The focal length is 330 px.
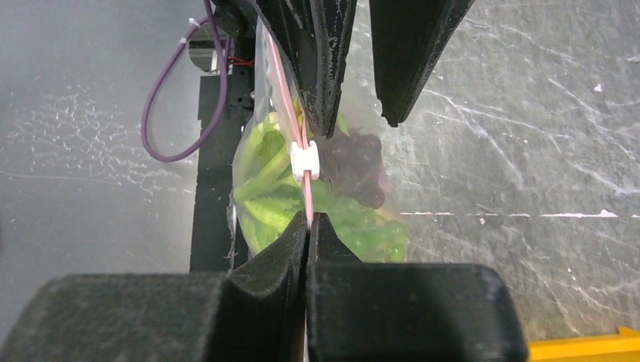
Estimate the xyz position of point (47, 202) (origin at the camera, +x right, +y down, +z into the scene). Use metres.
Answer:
(-0.370, 0.030, 0.429)

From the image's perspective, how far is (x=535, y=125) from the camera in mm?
447

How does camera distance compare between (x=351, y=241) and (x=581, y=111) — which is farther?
(x=581, y=111)

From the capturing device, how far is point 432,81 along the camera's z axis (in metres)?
0.46

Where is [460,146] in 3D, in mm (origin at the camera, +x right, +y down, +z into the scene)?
(181, -45, 442)

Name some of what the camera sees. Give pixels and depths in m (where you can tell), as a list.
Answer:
- food [340,219]
- zipper [306,197]
- white slider [304,161]: 0.134 m

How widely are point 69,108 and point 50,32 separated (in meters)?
0.13

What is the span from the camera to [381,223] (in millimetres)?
250

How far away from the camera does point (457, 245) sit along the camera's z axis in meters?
0.42

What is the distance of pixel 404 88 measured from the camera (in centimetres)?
12.6

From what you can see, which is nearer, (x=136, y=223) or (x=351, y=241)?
(x=351, y=241)

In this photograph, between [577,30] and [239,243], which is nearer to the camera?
[239,243]

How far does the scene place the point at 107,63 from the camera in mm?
467

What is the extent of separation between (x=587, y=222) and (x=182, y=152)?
20.77 inches

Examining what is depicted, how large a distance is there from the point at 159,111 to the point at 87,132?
0.336 ft

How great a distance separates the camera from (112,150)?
0.44 m

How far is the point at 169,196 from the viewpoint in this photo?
1.404ft

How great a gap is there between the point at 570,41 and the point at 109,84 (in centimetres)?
66.7
